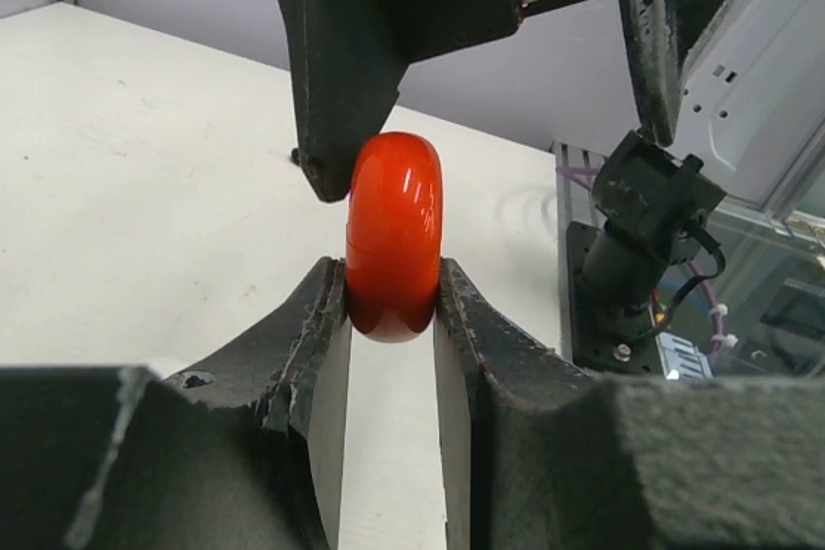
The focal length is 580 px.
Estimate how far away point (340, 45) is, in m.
0.150
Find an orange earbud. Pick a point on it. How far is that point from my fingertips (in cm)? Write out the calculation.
Where the fingertips would meet: at (392, 271), depth ≈ 14.9 cm
Orange earbud: at (394, 231), depth ≈ 11.4 cm
Ahead = object depth − fingertip depth = 11.4 − 14.9 = -3.5 cm
Right of the fingertips ≈ 0.0 cm
Down from the fingertips ≈ -1.2 cm
Straight-line distance = √(ahead² + right² + down²) = √((-3.5)² + 0.0² + (-1.2)²) = 3.7 cm
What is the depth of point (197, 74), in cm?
69.7
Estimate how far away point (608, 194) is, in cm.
45.4
